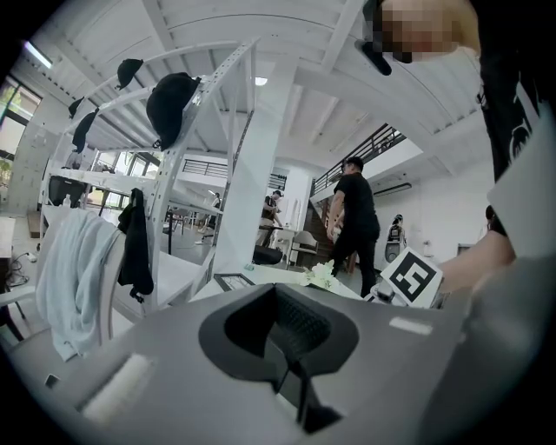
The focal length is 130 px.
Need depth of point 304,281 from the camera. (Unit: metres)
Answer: Roughly 0.468 metres.
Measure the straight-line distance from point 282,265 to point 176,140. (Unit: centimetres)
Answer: Close to 265.0 centimetres.
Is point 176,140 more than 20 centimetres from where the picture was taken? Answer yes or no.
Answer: yes
